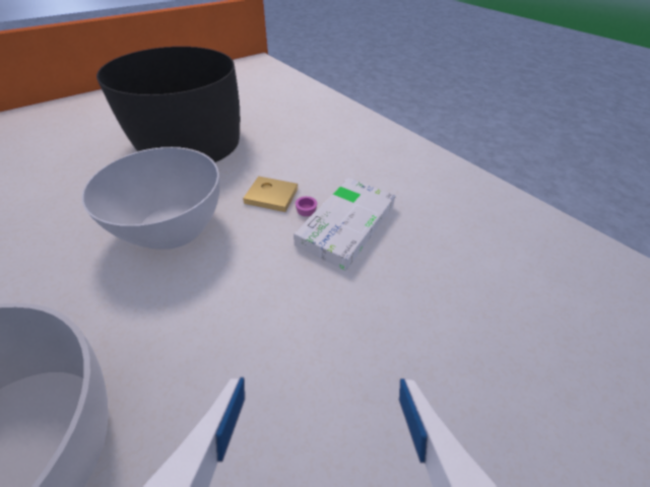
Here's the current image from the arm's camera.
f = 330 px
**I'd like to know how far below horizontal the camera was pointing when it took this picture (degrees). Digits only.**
47

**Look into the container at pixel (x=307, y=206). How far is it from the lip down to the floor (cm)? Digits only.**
1.1

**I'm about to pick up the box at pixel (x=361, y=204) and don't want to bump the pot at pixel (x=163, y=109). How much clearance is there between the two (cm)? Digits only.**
20.0

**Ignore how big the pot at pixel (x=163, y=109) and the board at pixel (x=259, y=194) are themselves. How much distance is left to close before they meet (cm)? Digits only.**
8.3

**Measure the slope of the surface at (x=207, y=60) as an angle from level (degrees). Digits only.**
89

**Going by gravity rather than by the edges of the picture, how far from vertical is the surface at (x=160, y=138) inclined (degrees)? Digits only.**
5

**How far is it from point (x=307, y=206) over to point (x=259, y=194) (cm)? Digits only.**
7.0

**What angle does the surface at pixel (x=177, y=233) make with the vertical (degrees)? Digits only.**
20

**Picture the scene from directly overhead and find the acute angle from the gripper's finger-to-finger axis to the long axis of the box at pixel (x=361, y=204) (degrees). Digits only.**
59

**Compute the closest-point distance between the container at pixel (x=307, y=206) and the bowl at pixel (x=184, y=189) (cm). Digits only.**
9.9

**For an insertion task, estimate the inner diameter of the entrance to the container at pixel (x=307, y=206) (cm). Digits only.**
2.2

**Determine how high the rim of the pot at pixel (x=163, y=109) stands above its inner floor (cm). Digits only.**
11.8

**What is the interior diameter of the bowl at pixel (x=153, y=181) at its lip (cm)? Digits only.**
14.1

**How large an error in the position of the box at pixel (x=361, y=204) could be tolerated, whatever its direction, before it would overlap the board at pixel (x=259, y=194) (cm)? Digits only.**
4.6

